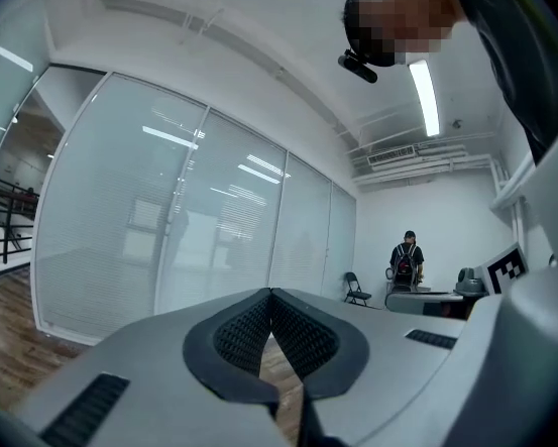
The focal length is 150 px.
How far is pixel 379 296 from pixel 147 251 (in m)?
3.643

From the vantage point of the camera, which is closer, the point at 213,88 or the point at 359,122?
the point at 213,88

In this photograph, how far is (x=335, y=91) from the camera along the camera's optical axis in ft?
5.881

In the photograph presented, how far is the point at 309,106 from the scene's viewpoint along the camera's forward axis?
86.50 inches

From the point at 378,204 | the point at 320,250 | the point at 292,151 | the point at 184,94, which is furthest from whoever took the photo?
the point at 378,204

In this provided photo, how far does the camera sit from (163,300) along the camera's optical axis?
3.108 feet

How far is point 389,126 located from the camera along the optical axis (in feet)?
7.035

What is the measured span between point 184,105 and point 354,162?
3.354 metres

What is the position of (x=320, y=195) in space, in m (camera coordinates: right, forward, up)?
(0.629, 2.253, 0.425)

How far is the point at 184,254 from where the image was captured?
1.073m

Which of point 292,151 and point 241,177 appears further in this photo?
point 292,151

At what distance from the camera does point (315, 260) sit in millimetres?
2153

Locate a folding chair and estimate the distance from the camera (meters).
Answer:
[354,288], 2.918 meters

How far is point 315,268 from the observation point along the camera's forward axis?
84.99 inches

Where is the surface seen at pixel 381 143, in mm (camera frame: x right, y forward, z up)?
(2070, 2510, 1557)

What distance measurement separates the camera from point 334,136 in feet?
8.769

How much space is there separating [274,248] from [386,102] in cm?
280.3

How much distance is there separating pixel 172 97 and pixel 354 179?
3357 millimetres
